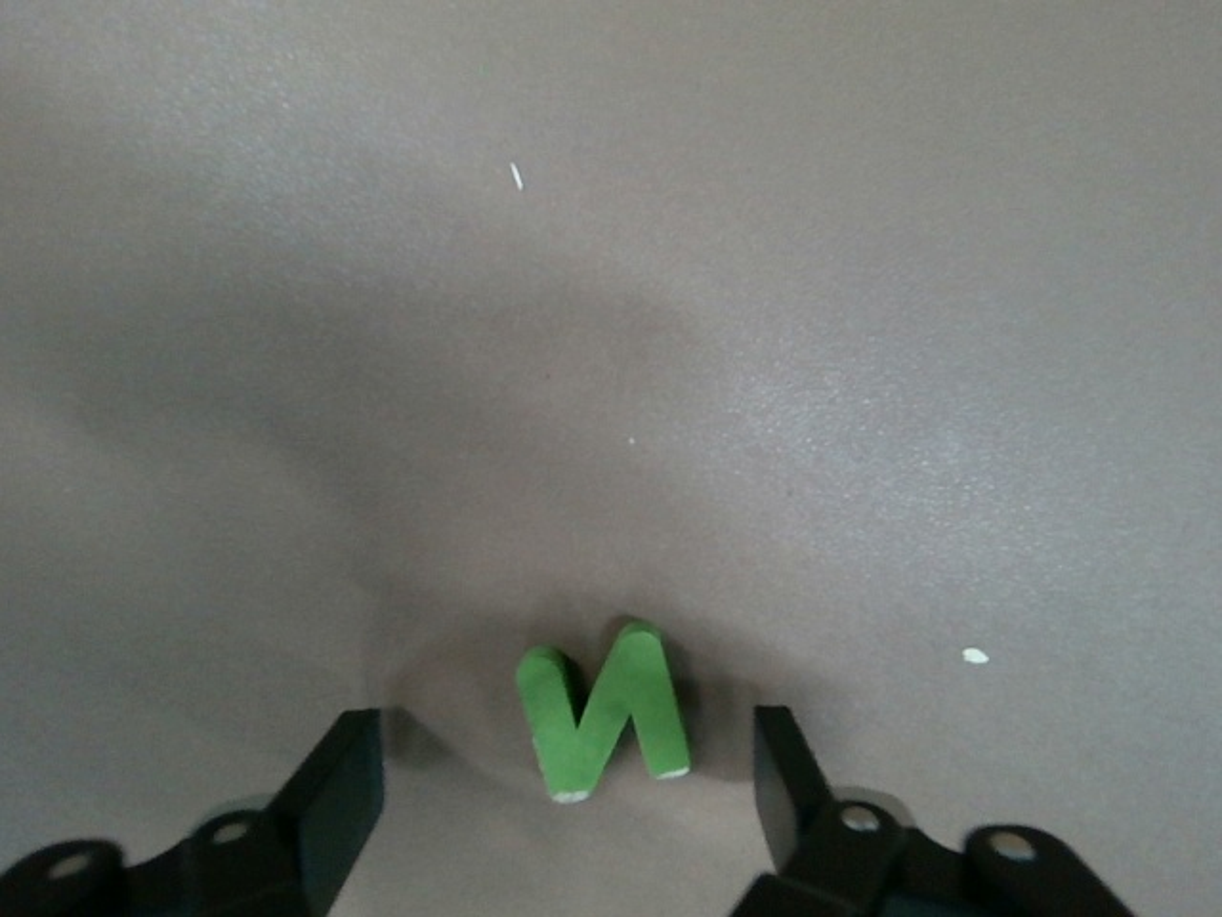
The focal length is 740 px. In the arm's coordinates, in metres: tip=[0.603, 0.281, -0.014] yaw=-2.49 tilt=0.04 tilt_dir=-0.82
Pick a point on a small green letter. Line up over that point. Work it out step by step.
Small green letter: at (634, 688)
Where the gripper would land: (566, 730)
Gap right in the image ≈ 0.014 m
Gap up in the image ≈ 0.017 m
Image right, in the arm's axes = (cos(yaw), sin(yaw)) = (cos(-2.49), sin(-2.49)) = (-0.795, -0.606)
Image up, in the arm's axes = (-sin(yaw), cos(yaw)) = (0.606, -0.795)
Move = gap right · image right + gap up · image up = 0.014 · (-0.795, -0.606) + 0.017 · (0.606, -0.795) = (-0.001, -0.022) m
Goal = tip + move = (0.603, 0.281) + (-0.001, -0.022) = (0.602, 0.259) m
Length of the move = √((-0.001)² + (-0.022)²) = 0.022 m
Already lined up (within 0.02 m)? 0.022 ≥ 0.02, so no
